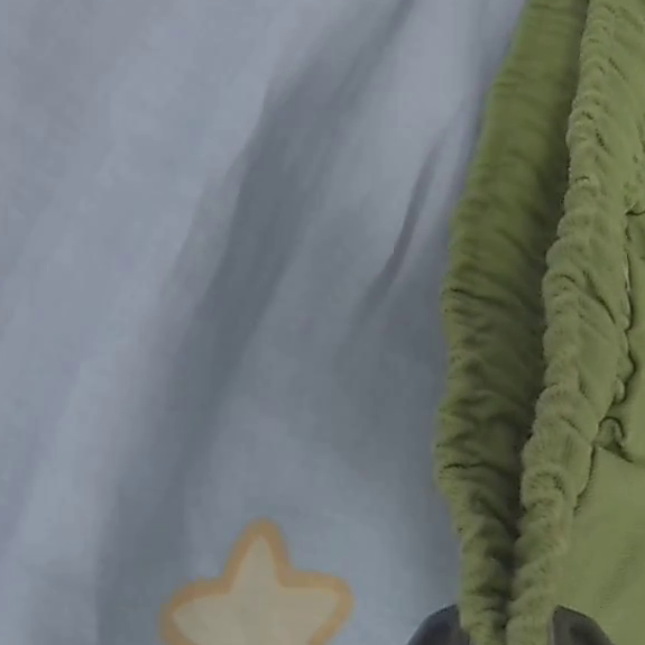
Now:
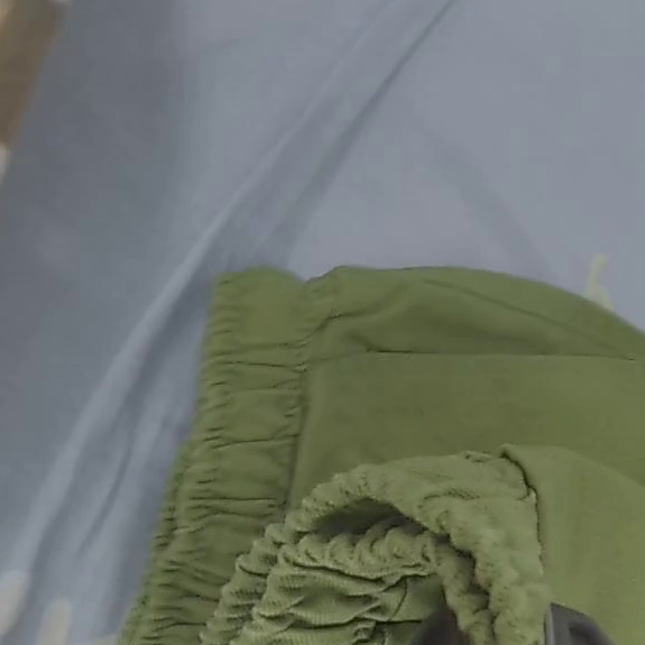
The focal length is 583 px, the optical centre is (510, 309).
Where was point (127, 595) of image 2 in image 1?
out of view
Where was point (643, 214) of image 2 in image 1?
out of view
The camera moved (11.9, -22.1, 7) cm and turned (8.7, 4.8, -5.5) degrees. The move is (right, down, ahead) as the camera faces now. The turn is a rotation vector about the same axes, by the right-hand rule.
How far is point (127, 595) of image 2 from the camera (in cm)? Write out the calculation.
Match in image 1: out of view, so can't triangulate
Estimated depth ≈ 11.5 cm
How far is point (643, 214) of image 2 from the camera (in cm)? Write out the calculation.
Match in image 1: out of view, so can't triangulate
Estimated depth ≈ 30.4 cm
